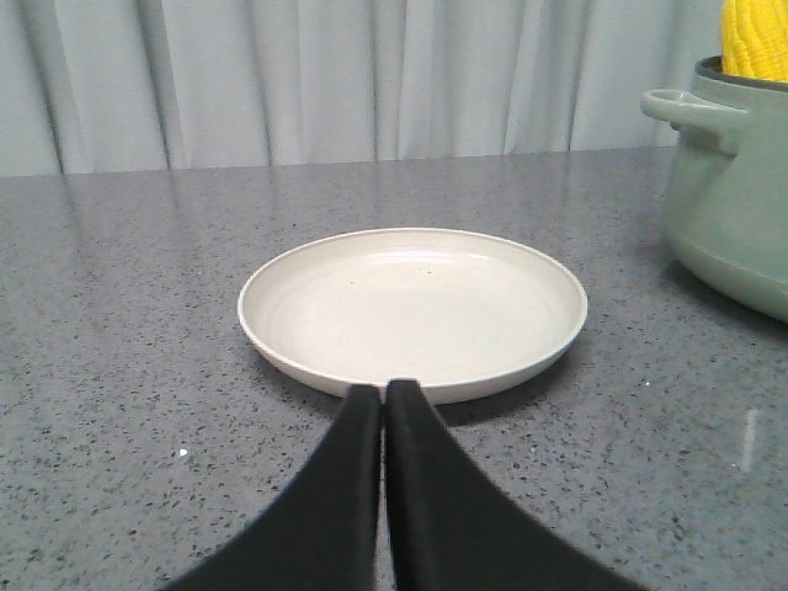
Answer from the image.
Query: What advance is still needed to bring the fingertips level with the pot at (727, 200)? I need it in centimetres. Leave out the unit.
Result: 23.0
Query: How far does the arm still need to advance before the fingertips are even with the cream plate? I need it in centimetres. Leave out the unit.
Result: 23.4
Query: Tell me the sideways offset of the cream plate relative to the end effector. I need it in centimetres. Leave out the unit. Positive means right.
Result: 5.5
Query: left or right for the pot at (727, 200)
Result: right
